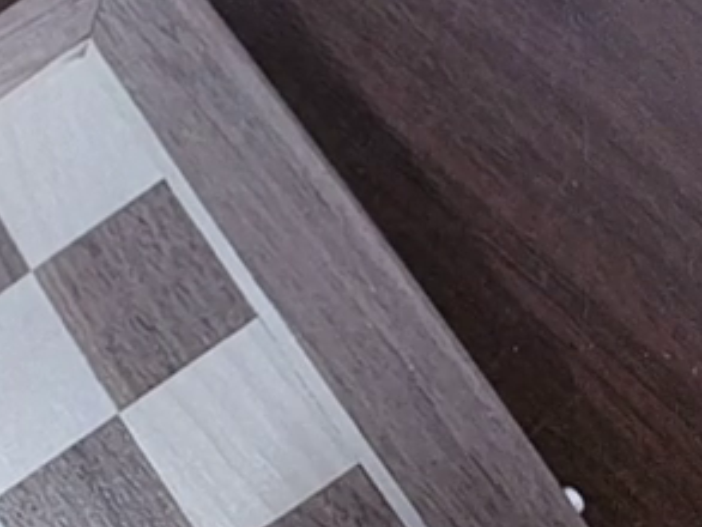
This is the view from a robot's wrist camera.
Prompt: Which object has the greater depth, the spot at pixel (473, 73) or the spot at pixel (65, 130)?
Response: the spot at pixel (473, 73)

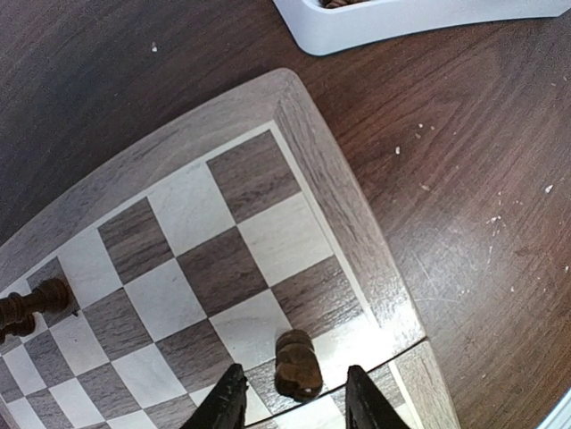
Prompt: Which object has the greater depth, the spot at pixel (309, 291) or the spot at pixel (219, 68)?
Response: the spot at pixel (219, 68)

